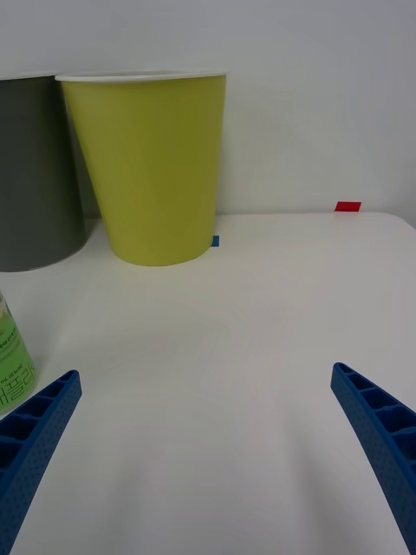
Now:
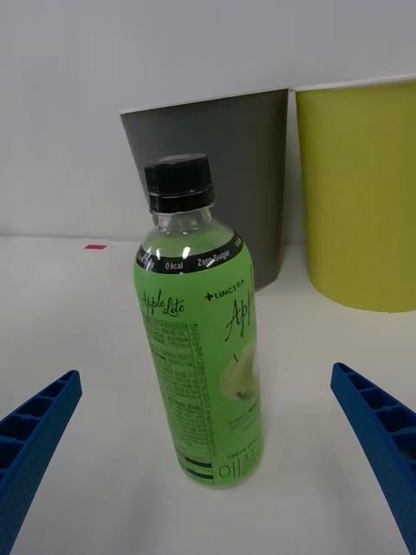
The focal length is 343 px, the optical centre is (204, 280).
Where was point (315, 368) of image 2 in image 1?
[95, 316]
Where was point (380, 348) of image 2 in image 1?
[150, 294]
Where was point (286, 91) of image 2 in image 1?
[52, 78]
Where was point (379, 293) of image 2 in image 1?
[153, 252]
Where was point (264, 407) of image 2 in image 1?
[45, 351]
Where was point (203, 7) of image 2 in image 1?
out of view
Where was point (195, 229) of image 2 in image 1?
out of view
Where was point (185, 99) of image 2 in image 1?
out of view
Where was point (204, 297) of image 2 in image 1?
out of view
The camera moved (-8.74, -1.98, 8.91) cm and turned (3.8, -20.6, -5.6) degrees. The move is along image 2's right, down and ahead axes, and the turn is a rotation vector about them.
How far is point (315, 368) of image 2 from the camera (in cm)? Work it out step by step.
Same point in image 1: (95, 316)
Lens distortion: small
Without the rotation = (95, 316) rotated by (-3.8, 20.6, 5.6) degrees = (217, 333)
Disparity in x = 217 - 315 = -98 px
Pixels from centre = 217 - 204 = 13 px
Depth = (focal length * move right - pixels from centre * move ahead) / disparity = (343 * (-8.74) - 13 * 8.91) / (-98) = (-2997.82 - 115.83) / (-98) = -3113.65 / (-98) = 31.8 cm
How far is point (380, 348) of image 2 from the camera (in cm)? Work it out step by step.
Same point in image 1: (150, 294)
Lens distortion: small
Without the rotation = (150, 294) rotated by (-3.8, 20.6, 5.6) degrees = (272, 318)
Disparity in x = 272 - 380 = -108 px
Pixels from centre = 272 - 204 = 68 px
Depth = (focal length * move right - pixels from centre * move ahead) / disparity = (343 * (-8.74) - 68 * 8.91) / (-108) = (-2997.82 - 605.88) / (-108) = -3603.7 / (-108) = 33.4 cm
